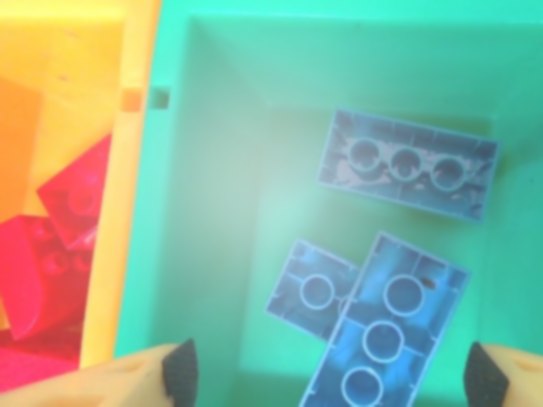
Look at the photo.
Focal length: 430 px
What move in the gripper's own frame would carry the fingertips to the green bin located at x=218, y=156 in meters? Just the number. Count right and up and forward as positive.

[-0.038, 0.023, 0.072]

